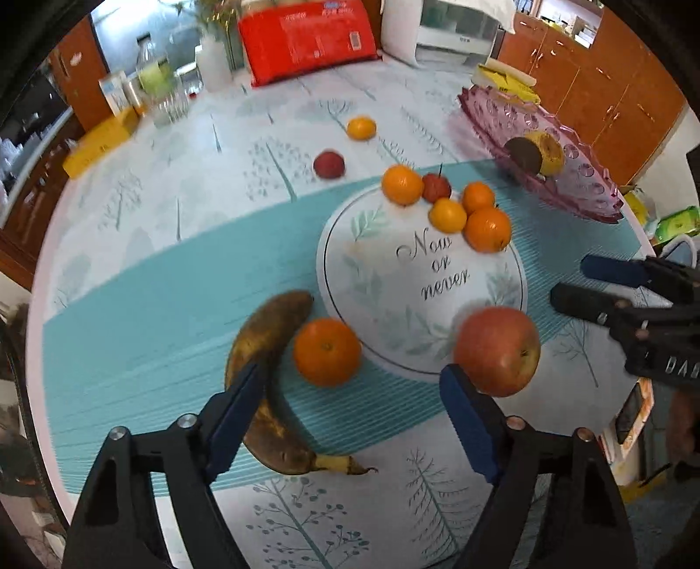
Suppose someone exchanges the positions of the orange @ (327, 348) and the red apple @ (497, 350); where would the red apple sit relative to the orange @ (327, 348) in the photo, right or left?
left
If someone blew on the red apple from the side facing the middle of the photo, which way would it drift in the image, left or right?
right
